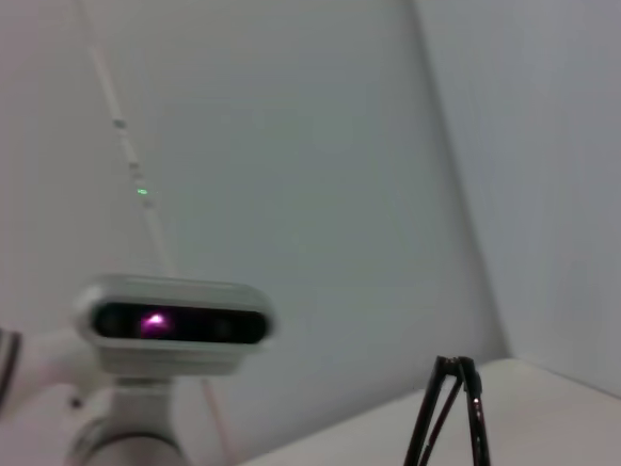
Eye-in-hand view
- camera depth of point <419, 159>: 79.2 cm
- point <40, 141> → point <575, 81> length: 52.2 cm
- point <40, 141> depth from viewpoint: 65.9 cm
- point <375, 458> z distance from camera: 69.4 cm
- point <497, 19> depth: 67.9 cm
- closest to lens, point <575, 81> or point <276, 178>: point <575, 81>
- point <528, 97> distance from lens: 66.9 cm
